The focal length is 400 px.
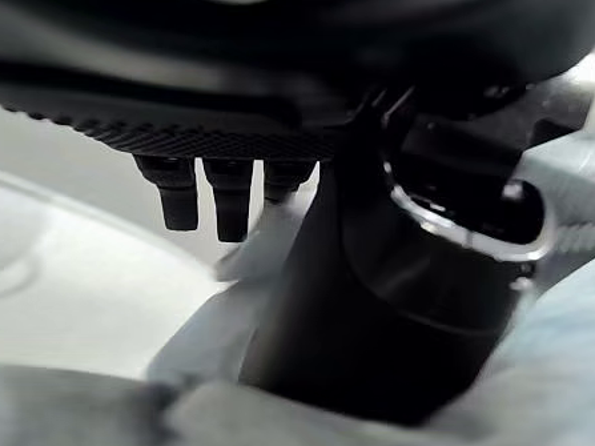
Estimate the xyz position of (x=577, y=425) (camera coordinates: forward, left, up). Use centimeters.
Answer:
(9.9, -6.7, -4.9)

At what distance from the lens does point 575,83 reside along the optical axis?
0.228ft

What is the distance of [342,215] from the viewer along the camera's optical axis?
0.259 ft

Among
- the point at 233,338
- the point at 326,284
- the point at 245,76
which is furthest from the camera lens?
the point at 233,338

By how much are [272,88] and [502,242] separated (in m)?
0.046

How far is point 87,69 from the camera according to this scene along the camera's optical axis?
6.0 centimetres

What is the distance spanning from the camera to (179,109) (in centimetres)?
6.7

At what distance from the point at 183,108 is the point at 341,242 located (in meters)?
0.038

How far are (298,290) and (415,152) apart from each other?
40 mm

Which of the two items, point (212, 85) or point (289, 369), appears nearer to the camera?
point (212, 85)

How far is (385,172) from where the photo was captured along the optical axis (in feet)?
0.236

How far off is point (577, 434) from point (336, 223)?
7.9cm

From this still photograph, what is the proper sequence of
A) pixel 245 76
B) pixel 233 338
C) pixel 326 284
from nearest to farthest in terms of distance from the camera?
pixel 245 76 → pixel 326 284 → pixel 233 338

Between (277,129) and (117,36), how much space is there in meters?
0.029

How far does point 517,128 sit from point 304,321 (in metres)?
0.056

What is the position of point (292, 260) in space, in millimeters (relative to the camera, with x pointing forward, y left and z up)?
(97, 1, -9)

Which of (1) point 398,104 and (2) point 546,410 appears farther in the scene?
(2) point 546,410

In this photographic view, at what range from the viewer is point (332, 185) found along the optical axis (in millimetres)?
82

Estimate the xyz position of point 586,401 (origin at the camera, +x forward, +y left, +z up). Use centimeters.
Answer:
(10.4, -7.3, -4.5)

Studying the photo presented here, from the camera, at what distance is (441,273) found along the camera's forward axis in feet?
0.228

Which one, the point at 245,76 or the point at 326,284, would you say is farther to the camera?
the point at 326,284

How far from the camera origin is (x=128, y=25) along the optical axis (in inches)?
2.12

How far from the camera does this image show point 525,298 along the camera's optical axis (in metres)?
0.077
